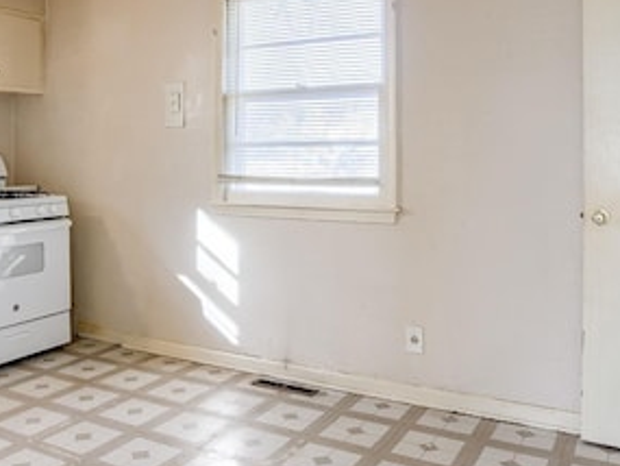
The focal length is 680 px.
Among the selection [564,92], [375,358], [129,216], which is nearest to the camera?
[564,92]

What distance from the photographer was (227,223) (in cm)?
386

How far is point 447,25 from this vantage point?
317 centimetres

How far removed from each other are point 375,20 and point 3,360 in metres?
2.73

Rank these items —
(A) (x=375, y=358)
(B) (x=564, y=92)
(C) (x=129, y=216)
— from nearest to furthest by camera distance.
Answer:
(B) (x=564, y=92), (A) (x=375, y=358), (C) (x=129, y=216)

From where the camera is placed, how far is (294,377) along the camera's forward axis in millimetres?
3721

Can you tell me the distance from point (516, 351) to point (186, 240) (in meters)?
1.91

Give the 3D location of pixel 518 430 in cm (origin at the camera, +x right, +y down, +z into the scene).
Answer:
(89, 85, 314)

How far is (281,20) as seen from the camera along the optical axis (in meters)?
3.60

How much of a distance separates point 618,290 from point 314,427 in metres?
1.39

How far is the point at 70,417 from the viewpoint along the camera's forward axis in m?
3.13

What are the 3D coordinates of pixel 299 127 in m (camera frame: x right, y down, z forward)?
(-0.07, -0.57, 3.62)

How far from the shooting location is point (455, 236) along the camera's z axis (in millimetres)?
3259

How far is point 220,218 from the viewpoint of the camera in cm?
388

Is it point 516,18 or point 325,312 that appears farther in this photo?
point 325,312

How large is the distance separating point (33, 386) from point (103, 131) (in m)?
1.62

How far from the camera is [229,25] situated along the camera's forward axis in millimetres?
3748

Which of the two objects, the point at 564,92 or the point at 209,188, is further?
the point at 209,188

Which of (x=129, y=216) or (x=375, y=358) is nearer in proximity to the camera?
(x=375, y=358)

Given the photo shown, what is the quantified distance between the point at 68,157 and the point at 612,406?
134 inches

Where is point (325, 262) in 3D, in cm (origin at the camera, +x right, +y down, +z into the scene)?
(7, 14, 359)

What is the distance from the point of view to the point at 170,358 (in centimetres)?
407

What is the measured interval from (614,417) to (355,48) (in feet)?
6.53
